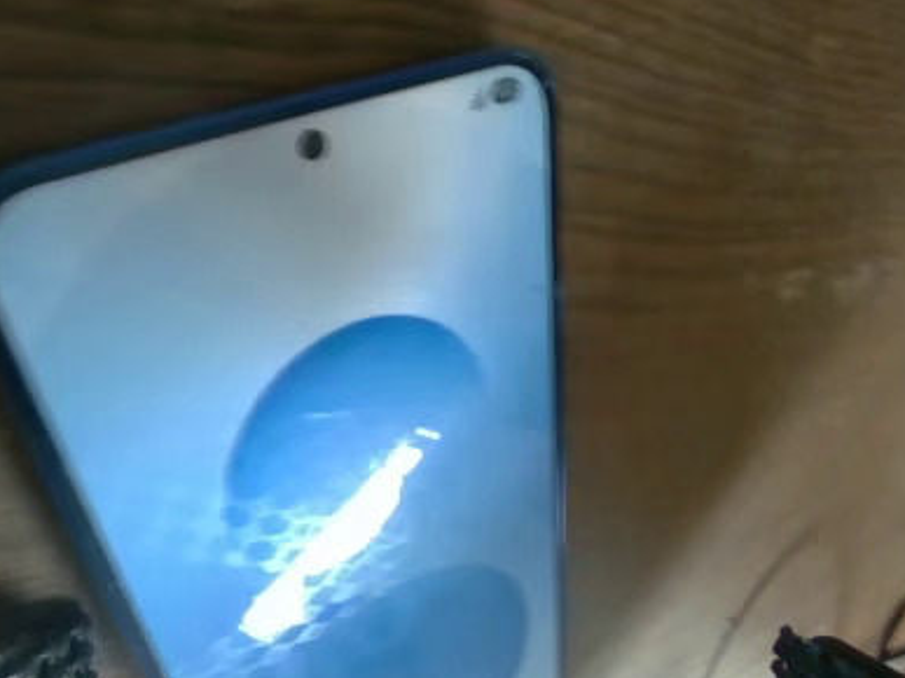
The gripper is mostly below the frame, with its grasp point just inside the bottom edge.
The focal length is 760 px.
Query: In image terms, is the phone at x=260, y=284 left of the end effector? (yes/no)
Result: yes
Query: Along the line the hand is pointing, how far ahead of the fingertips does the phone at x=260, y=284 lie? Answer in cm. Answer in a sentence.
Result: Counting only the direction the gripper points, the phone at x=260, y=284 is ahead of the jaw tips by 1.5 cm.
